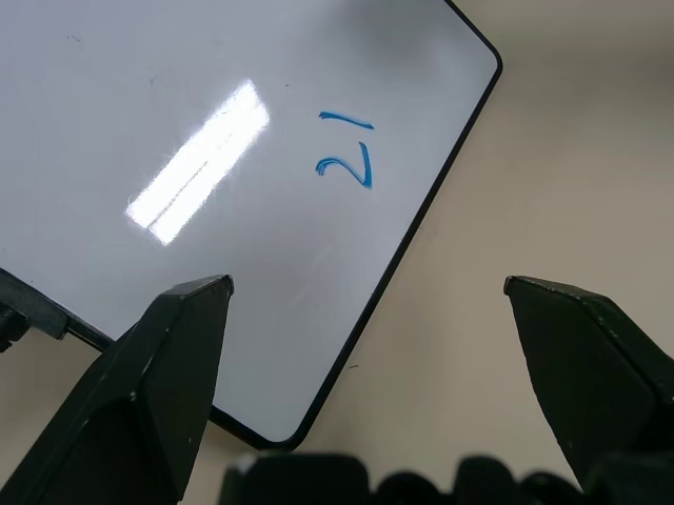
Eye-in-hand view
- Is the separation between the surface at (220, 416) and the camera under 270 millimetres?
- yes
- The surface at (91, 405) is how far from the camera in millimeters? A rough figure will do.
- 57 millimetres
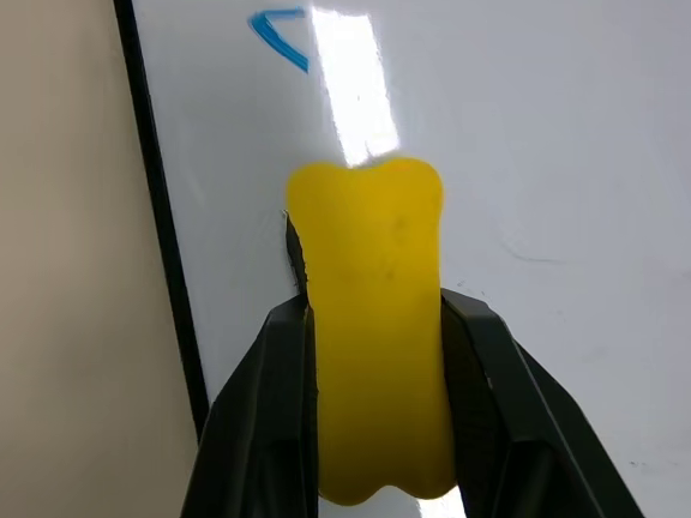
- Is the separation between the surface at (395, 475) and the camera under 40 millimetres?
- no
- The surface at (602, 498) is how far from the camera in millimeters? A rough figure will do.
- 57 millimetres
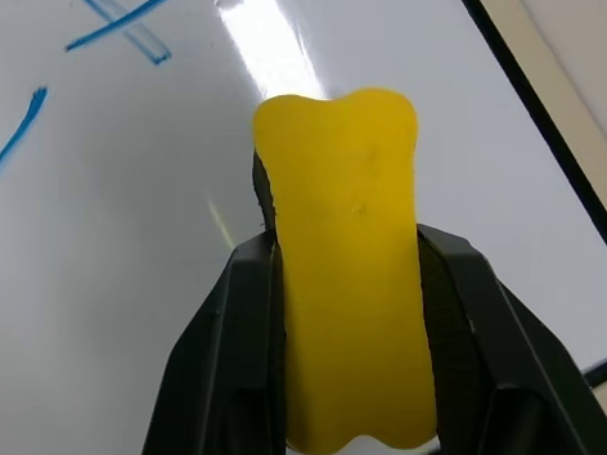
- Is the separation between the surface at (394, 392) and the camera under 34 millimetres?
- no
- The surface at (41, 40) is how far from the camera in millimeters? A rough figure will do.
- 138 millimetres
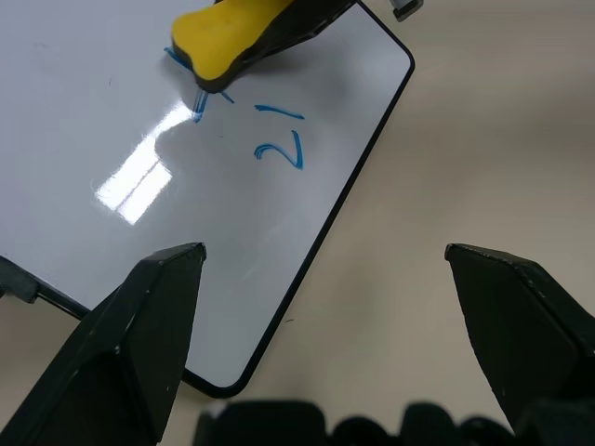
- Is the separation between the surface at (265, 362) and the camera under 85 millimetres?
- no
- The surface at (50, 365) is how far from the camera in millimeters? A rough figure will do.
- 57 millimetres
